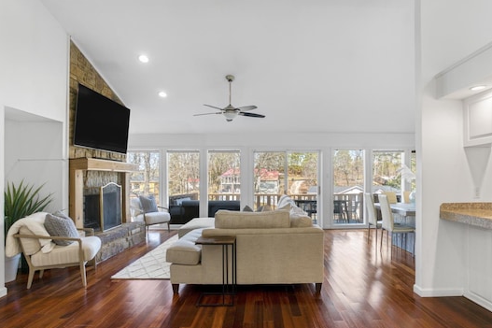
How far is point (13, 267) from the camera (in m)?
3.559
